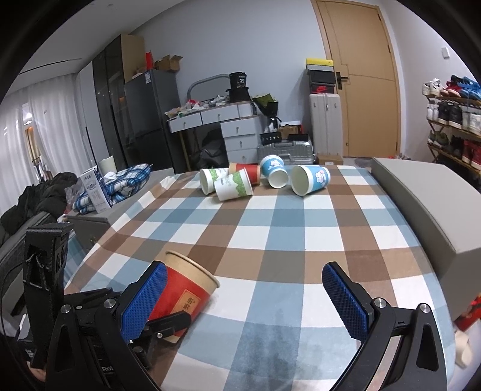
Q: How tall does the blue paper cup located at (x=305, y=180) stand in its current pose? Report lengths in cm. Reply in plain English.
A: Its top is 6.6 centimetres up.
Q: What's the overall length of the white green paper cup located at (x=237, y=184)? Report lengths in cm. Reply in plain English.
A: Somewhere around 8.1 centimetres.
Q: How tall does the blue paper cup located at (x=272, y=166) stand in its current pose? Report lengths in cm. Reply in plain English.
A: It's 6.4 centimetres tall.
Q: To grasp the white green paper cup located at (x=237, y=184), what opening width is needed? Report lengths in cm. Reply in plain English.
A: 5.7 centimetres
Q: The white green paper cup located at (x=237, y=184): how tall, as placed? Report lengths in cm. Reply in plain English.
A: Its top is 6.2 centimetres up.
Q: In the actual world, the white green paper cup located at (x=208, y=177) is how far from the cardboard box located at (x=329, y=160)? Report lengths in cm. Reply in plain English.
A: That's roughly 132.4 centimetres.
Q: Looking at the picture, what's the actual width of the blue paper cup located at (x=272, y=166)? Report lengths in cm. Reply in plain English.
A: About 5.5 centimetres across.
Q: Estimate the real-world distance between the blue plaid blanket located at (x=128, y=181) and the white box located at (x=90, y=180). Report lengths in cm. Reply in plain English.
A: Around 12.0 centimetres, point to point.
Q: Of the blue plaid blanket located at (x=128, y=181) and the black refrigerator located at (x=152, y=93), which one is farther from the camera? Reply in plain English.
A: The farther one is the black refrigerator.
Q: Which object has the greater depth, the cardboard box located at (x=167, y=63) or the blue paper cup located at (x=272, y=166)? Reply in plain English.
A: It's the cardboard box.
